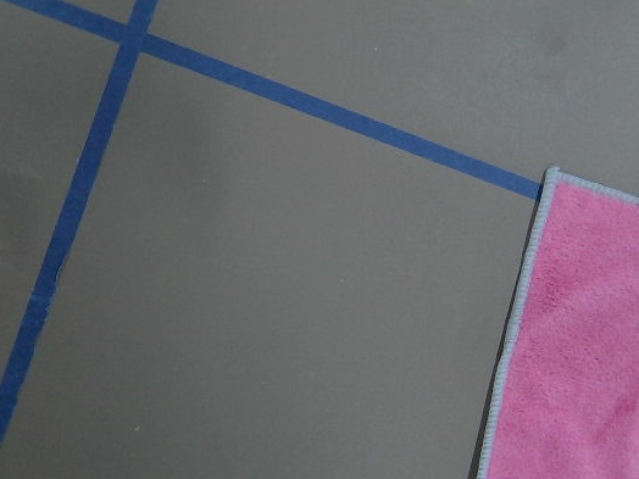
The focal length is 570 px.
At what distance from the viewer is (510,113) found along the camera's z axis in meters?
0.33

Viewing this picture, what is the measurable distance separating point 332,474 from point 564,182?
21.4 centimetres

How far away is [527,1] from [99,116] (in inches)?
9.85

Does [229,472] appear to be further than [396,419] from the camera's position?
No

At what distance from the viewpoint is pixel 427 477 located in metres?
0.32

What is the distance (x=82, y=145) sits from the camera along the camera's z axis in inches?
10.94

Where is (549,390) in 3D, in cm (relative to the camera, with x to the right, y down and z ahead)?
(13.3, 8.8, 33.3)

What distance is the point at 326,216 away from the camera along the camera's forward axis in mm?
306

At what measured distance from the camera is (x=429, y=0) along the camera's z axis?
0.32 m

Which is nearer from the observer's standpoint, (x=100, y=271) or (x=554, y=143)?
(x=100, y=271)

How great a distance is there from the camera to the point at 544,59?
0.34 metres

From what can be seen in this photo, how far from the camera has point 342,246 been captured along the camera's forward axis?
30.8 centimetres

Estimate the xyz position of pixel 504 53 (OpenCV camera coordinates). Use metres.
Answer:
(0.107, -0.108, 0.331)

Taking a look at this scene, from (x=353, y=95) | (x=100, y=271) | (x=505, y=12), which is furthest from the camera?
(x=505, y=12)

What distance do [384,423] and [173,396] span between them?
0.12 metres

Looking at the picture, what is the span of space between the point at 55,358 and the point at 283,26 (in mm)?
207

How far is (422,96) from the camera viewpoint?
0.32 meters

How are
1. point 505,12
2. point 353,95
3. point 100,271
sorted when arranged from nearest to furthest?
point 100,271 → point 353,95 → point 505,12

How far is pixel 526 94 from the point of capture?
1.095ft

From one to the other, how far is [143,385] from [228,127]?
5.49 inches

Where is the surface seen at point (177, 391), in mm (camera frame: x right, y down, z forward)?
(-73, 78, 287)

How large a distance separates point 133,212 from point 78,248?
0.104 feet
